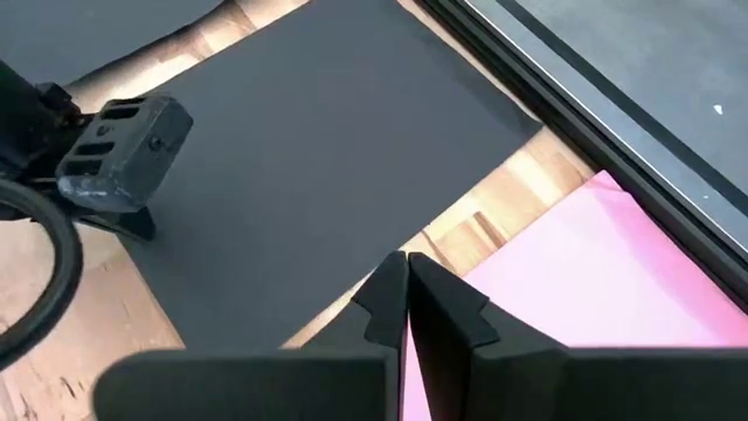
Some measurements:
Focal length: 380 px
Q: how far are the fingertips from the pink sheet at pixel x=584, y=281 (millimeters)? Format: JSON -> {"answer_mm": 204}
